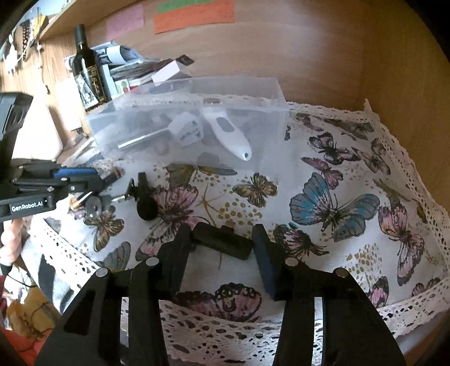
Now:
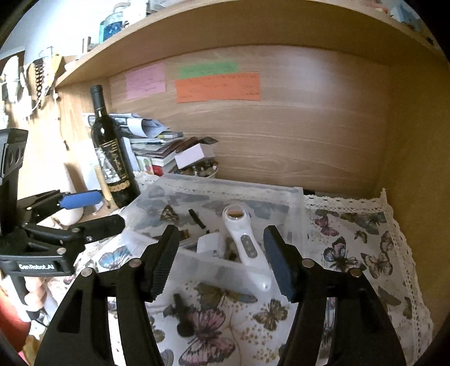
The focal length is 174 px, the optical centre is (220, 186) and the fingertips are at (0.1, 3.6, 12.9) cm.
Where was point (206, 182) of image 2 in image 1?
[182, 92]
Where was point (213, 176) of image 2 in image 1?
[190, 90]
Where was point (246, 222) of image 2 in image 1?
[222, 107]
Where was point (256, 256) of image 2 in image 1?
[233, 130]
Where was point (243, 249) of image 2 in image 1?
[219, 127]
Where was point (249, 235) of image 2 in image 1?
[226, 117]
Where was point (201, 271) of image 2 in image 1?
[172, 150]
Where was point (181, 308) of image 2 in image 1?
[145, 188]
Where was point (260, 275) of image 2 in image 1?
[239, 147]
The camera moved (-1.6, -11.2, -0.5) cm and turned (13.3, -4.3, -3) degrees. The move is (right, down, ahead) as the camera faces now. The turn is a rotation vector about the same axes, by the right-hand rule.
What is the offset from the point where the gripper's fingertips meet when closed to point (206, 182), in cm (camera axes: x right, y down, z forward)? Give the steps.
In image 1: (182, 92)
Lens distortion: too large to triangulate
Depth ≈ 35.4 cm
Right of the camera ≈ -3.0 cm
Down from the camera ≈ -0.8 cm
Offset = (right, down, depth) − fingertips = (-3.0, -0.8, 35.4) − (0.1, 3.6, 12.9) = (-3.1, -4.4, 22.5) cm
Would closing now pinch that exact spot? no
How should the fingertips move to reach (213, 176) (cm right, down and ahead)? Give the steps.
In image 1: (190, 90)
Lens distortion: too large to triangulate
Depth ≈ 39.2 cm
Right of the camera = (x − centre x) × depth ÷ focal length = (213 − 220) × 39.2 ÷ 174 = -1.6 cm
Down from the camera = (y − centre y) × depth ÷ focal length = (176 − 186) × 39.2 ÷ 174 = -2.3 cm
Offset = (right, down, depth) − fingertips = (-1.6, -2.3, 39.2) − (0.1, 3.6, 12.9) = (-1.7, -5.9, 26.3) cm
Would closing now pinch that exact spot? no
